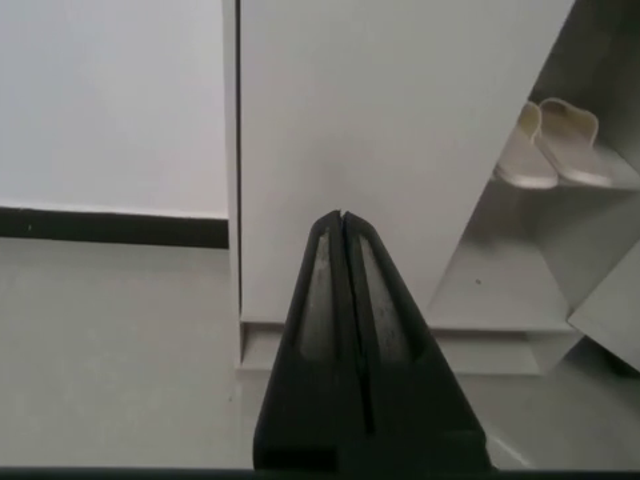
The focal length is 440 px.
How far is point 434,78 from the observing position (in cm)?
33.0

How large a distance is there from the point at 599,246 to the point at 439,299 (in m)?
0.213

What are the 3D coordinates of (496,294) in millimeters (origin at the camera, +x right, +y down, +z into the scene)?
(250, 77, 626)

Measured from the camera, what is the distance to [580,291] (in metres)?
0.601

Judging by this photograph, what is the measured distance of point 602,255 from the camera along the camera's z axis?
1.849ft

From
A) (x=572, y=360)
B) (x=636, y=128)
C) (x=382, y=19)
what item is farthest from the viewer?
(x=572, y=360)

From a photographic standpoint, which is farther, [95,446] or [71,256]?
[71,256]

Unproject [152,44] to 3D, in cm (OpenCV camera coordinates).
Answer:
(-21.5, -25.1, 55.4)

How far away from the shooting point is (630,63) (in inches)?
21.46

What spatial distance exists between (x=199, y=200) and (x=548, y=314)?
555mm

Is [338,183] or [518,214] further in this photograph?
[518,214]

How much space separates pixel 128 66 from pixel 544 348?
2.375 ft

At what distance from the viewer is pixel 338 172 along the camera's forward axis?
380 mm

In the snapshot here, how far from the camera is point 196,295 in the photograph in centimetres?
70.6

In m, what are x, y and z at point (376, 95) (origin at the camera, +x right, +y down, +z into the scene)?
(0.043, -0.110, 0.335)

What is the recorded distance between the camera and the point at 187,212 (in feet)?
2.411

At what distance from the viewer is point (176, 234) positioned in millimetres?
754

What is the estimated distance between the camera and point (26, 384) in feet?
1.885

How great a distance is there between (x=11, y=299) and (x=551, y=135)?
80.3cm

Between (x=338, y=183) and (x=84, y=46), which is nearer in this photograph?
(x=338, y=183)

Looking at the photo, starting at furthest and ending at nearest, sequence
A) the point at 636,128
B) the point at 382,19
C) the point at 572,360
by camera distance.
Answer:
the point at 572,360, the point at 636,128, the point at 382,19

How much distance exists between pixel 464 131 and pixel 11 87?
595 mm

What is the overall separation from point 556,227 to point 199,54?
56.9 centimetres
